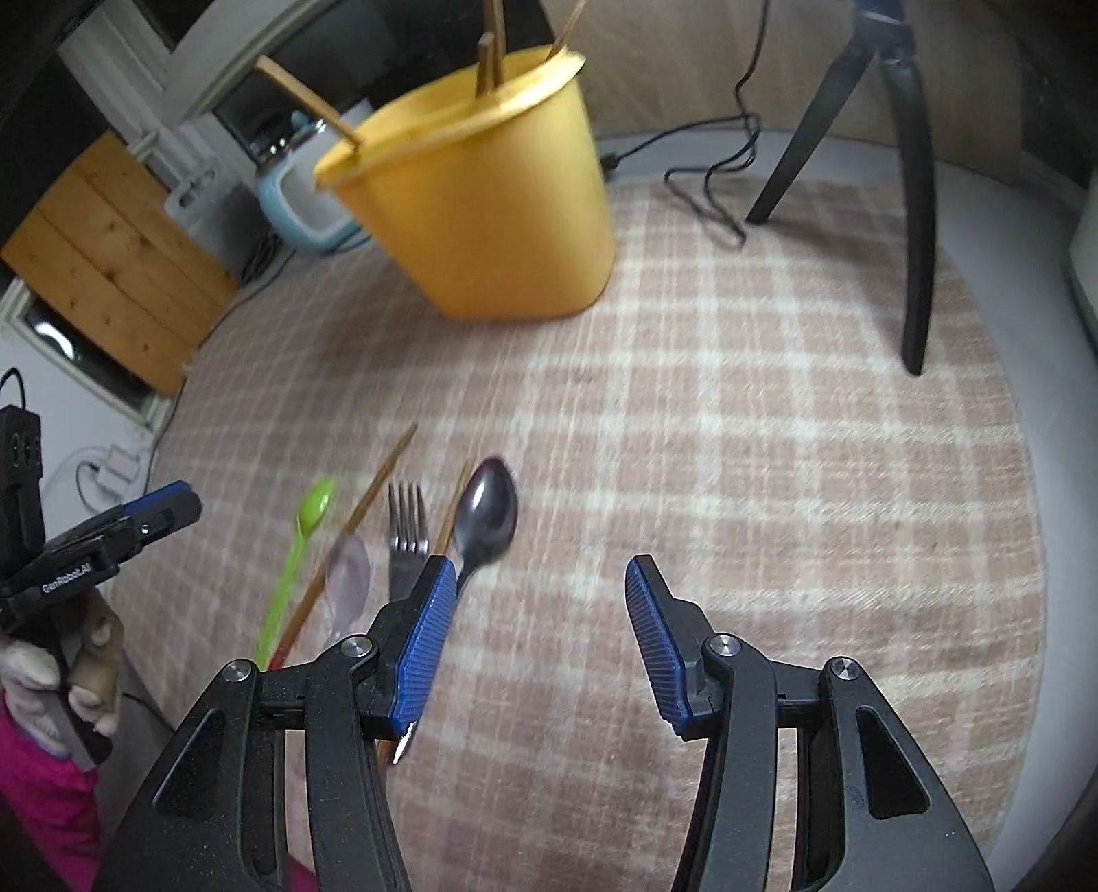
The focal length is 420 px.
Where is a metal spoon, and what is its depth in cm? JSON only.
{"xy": [486, 521], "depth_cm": 18.8}
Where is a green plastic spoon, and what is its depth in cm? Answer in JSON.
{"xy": [314, 506], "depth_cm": 24.2}
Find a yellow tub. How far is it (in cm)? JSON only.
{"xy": [486, 196], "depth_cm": 16.3}
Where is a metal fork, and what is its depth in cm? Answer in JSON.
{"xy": [410, 546], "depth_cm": 21.0}
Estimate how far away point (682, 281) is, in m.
0.229
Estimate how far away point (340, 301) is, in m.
0.359
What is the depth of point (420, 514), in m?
0.210
